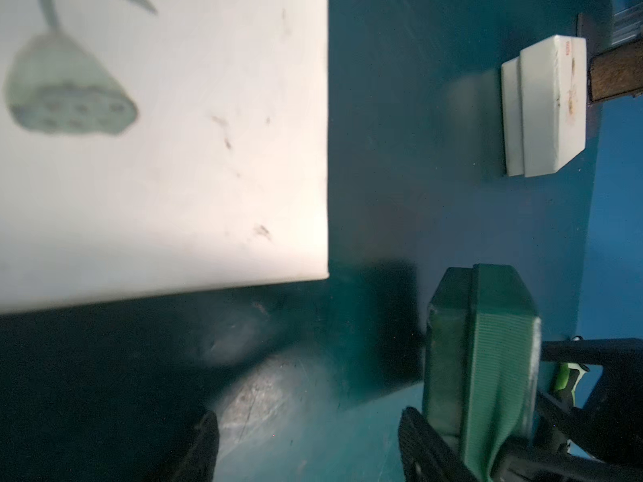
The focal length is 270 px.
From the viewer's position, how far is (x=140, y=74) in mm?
60

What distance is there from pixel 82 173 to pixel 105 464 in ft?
0.258

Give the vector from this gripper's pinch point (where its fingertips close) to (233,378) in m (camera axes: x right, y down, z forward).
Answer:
(-0.029, -0.007, 0.005)

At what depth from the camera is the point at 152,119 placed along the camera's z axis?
2.44 inches

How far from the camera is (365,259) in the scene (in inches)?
5.49

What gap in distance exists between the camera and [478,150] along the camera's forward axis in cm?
21.1

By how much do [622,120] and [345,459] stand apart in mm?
673

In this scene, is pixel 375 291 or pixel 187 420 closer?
pixel 187 420

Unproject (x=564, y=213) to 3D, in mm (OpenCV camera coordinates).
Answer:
(321, -34, 374)

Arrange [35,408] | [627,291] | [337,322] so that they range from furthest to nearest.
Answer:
1. [627,291]
2. [337,322]
3. [35,408]

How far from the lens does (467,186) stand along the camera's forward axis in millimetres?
202

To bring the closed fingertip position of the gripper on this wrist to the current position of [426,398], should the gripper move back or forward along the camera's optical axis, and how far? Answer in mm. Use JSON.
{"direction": "forward", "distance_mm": 22}

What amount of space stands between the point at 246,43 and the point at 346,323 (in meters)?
0.111

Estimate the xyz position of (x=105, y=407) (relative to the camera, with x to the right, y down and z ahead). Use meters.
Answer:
(-0.063, 0.045, 0.074)

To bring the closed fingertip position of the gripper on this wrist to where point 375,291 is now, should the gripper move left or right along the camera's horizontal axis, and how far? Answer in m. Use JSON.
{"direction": "right", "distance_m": 0.033}

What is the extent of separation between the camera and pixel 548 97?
206 millimetres

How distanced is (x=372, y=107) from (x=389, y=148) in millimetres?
21

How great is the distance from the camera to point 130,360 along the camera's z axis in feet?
0.252

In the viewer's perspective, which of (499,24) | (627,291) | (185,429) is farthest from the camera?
(627,291)

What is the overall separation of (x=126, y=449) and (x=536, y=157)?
29.5cm

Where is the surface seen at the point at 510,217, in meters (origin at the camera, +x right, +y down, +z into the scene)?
(0.174, -0.020, 0.257)

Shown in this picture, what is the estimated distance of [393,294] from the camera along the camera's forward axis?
0.508ft

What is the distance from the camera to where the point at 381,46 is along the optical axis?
0.138m

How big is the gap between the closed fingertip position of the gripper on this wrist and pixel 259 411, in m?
0.026

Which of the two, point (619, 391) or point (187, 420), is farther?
point (619, 391)

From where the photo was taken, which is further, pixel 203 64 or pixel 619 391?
pixel 619 391

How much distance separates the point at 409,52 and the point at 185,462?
0.190m
